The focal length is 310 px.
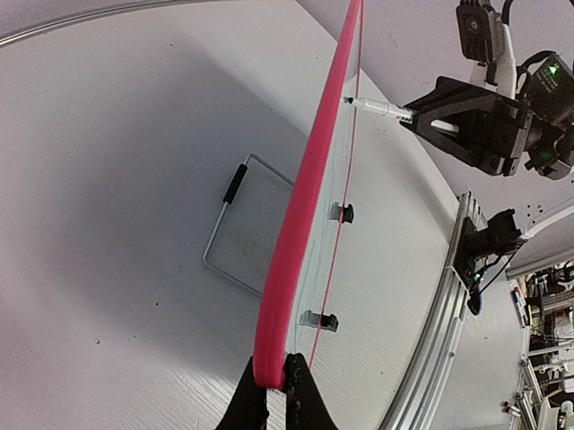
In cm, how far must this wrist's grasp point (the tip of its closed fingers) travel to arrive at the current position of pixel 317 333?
26.5

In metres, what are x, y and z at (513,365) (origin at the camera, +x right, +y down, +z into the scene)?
(0.672, 0.450, 0.617)

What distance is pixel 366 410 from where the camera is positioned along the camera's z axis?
0.329 meters

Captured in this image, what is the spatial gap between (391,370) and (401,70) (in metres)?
0.676

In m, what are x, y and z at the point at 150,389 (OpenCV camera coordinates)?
(-0.115, 0.160, 0.223)

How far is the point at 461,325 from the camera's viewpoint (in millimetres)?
496

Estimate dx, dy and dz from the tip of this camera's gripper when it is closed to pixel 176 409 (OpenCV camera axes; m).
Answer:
(-0.094, 0.131, 0.132)

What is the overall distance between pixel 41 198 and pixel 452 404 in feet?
2.238

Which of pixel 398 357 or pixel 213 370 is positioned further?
pixel 398 357

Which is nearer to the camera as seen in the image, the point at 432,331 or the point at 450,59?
the point at 432,331

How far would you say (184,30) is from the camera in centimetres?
42.1

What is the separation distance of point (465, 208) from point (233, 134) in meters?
0.639

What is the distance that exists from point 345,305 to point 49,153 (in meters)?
0.390

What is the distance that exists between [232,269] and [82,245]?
154 millimetres

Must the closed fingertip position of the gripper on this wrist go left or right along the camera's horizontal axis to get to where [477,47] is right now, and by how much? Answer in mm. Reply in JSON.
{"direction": "right", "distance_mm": 166}

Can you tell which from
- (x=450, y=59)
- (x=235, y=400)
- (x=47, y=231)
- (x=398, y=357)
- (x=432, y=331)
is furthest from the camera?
(x=450, y=59)

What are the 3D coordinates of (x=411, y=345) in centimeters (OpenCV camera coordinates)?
(20.8, 21.5, 41.9)

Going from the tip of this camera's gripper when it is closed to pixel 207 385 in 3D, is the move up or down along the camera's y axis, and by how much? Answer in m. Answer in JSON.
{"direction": "down", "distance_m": 0.115}

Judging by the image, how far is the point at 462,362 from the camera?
1.562ft

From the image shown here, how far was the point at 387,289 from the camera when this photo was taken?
1.420ft

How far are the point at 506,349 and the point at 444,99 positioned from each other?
0.790m

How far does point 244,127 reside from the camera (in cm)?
40.3

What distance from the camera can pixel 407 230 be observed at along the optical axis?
1.723 ft

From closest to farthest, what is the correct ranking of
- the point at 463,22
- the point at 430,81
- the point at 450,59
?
the point at 463,22 < the point at 450,59 < the point at 430,81

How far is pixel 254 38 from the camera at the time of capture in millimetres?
510

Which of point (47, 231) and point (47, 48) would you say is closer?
point (47, 231)

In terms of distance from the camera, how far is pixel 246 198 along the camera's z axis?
360 mm
